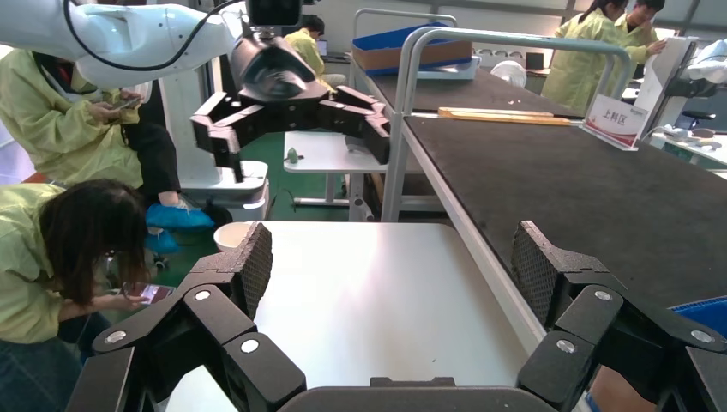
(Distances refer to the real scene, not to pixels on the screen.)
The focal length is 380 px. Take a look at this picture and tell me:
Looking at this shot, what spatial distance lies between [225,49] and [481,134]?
0.702 metres

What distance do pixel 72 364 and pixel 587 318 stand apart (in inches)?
58.97

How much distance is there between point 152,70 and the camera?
52.9 cm

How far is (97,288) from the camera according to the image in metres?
1.049

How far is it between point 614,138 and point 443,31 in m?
0.567

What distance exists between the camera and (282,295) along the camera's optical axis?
764 millimetres

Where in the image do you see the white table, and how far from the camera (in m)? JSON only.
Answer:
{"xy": [369, 293], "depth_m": 0.780}

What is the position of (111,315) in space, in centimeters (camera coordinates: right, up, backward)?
(-90.5, -37.4, -131.6)

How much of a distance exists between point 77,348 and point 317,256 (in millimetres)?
974

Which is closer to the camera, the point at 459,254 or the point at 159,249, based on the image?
the point at 459,254

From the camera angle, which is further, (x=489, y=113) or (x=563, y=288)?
(x=489, y=113)

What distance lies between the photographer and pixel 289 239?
3.071 ft

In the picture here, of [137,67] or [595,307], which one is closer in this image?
[595,307]

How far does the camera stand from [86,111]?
1.471 metres

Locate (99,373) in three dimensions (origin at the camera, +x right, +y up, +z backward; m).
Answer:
(-0.055, -0.034, -0.076)

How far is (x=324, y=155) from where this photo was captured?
1.550 m

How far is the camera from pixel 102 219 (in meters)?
0.961

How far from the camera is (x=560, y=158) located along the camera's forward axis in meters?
0.882
